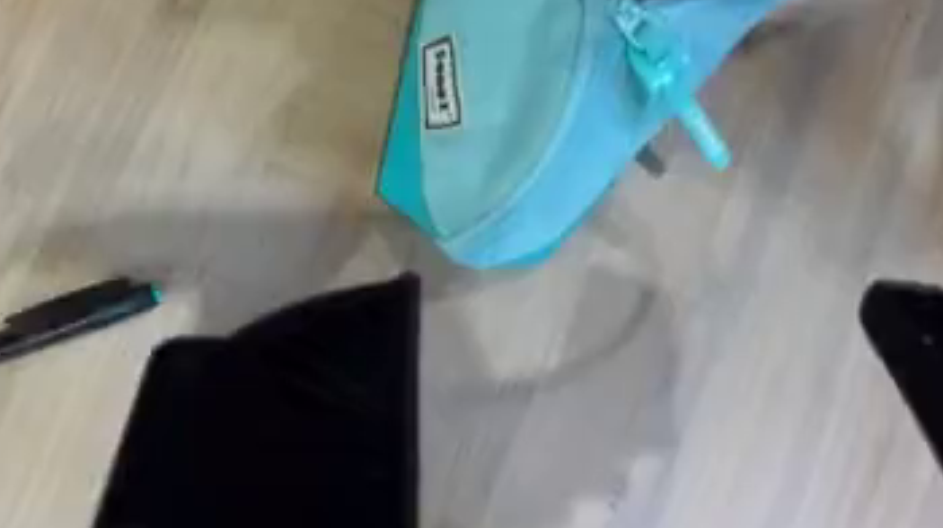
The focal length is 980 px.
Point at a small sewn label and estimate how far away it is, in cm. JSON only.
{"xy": [440, 76], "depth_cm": 35.2}
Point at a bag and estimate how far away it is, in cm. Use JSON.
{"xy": [553, 66], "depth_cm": 32.9}
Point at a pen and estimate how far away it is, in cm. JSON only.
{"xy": [74, 313], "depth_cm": 36.2}
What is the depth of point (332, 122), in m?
0.391
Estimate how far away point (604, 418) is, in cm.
39.6
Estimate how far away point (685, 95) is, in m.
0.341
